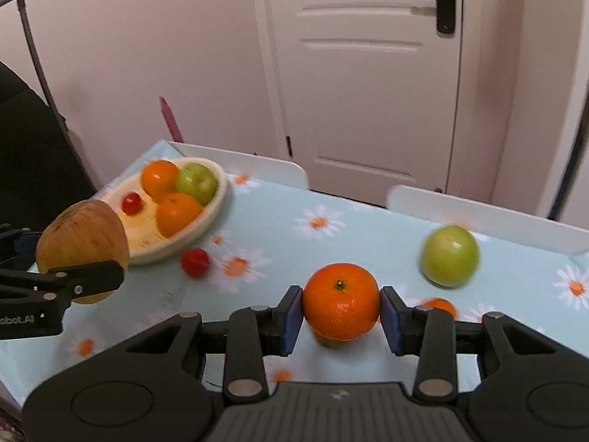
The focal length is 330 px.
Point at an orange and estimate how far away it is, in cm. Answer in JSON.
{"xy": [341, 302], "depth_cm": 12.6}
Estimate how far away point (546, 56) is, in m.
0.383
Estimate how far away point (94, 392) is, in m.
0.044
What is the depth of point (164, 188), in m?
0.386
